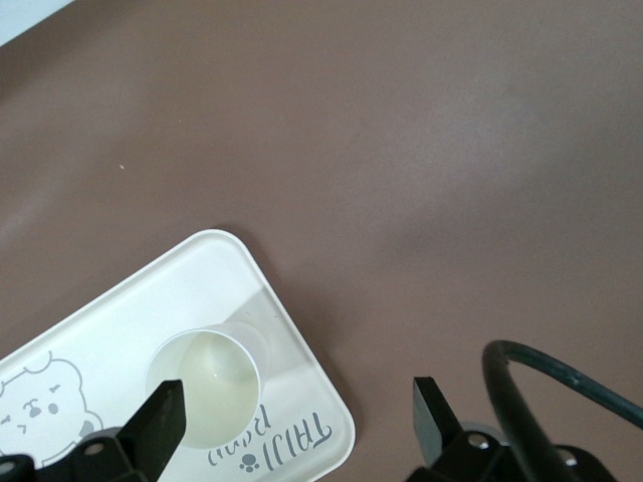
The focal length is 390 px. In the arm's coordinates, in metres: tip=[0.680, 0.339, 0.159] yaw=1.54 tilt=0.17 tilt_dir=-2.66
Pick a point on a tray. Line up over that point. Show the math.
Tray: at (72, 384)
Where the gripper would land: (325, 320)
Offset right in the picture ≈ -0.220 m
Offset up in the picture ≈ -0.055 m
Picture right, in the arm's axes = (cos(yaw), sin(yaw)) = (cos(1.54), sin(1.54)) = (0.031, 1.000)
Picture up, in the arm's axes = (-sin(yaw), cos(yaw)) = (-1.000, 0.031)
Move = offset right * picture right + offset up * picture up = -0.220 * (0.031, 1.000) + (-0.055) * (-1.000, 0.031) = (0.048, -0.222) m
Target = tip + move = (0.680, 0.339) + (0.048, -0.222) = (0.728, 0.117) m
Length of the move = sqrt(0.048^2 + (-0.222)^2) = 0.227 m
Lined up to begin with (within 0.02 m)? 0.227 >= 0.02, so no
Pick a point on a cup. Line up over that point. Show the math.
Cup: at (219, 360)
Where the gripper would land: (325, 320)
Offset right in the picture ≈ -0.090 m
Offset up in the picture ≈ -0.034 m
Picture right, in the arm's axes = (cos(yaw), sin(yaw)) = (cos(1.54), sin(1.54)) = (0.031, 1.000)
Picture up, in the arm's axes = (-sin(yaw), cos(yaw)) = (-1.000, 0.031)
Move = offset right * picture right + offset up * picture up = -0.090 * (0.031, 1.000) + (-0.034) * (-1.000, 0.031) = (0.031, -0.091) m
Target = tip + move = (0.680, 0.339) + (0.031, -0.091) = (0.711, 0.248) m
Length of the move = sqrt(0.031^2 + (-0.091)^2) = 0.096 m
Lined up to begin with (within 0.02 m)? 0.096 >= 0.02, so no
